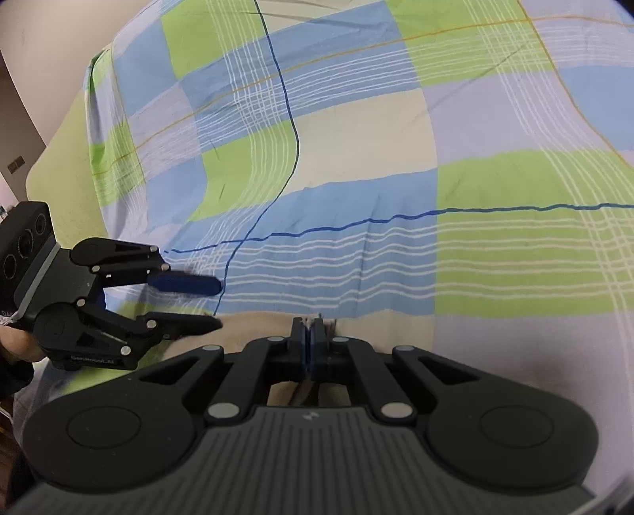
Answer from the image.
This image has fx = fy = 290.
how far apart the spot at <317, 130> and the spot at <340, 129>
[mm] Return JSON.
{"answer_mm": 33}

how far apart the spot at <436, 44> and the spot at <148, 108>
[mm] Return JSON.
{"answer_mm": 477}

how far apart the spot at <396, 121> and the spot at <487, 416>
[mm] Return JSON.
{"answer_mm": 308}

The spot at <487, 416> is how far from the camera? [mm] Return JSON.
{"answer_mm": 50}

